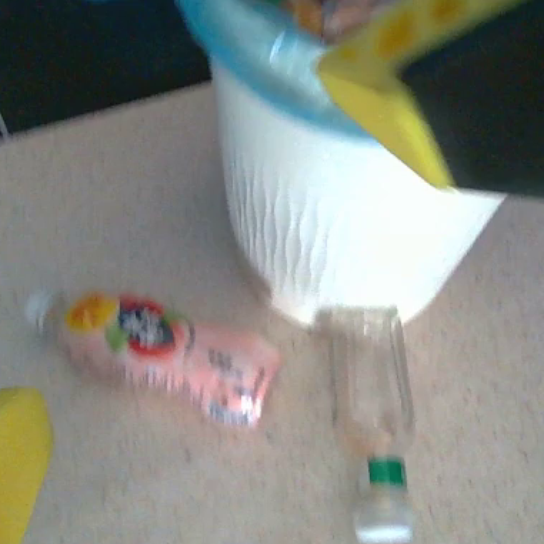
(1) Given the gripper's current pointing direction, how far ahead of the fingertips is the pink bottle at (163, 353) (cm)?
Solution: 25.5 cm.
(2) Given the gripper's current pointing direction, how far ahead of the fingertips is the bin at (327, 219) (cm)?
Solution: 24.7 cm.
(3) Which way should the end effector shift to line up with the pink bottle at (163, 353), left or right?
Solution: Left, that's it.
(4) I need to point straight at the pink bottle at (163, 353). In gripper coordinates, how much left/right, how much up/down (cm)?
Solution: It's 10.7 cm left and 20.8 cm down in the gripper's frame.
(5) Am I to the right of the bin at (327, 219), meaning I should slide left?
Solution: No
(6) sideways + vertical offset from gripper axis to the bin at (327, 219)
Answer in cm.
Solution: To line the gripper up with the bin at (327, 219) in its own frame, it should move 1.3 cm right and 8.9 cm down.
